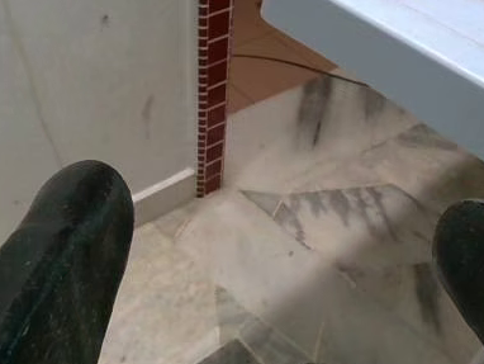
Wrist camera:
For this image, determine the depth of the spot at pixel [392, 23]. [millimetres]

Roughly 304 mm from the viewpoint.

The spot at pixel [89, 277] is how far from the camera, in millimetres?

The camera is 78 mm from the spot at pixel [89, 277].

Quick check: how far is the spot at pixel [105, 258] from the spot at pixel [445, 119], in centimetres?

My estimate is 25.5 cm.

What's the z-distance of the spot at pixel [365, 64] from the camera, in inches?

Its depth is about 12.7 in.

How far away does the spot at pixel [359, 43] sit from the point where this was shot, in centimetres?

It's 31.8 cm away.

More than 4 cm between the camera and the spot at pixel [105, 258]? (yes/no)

Yes.

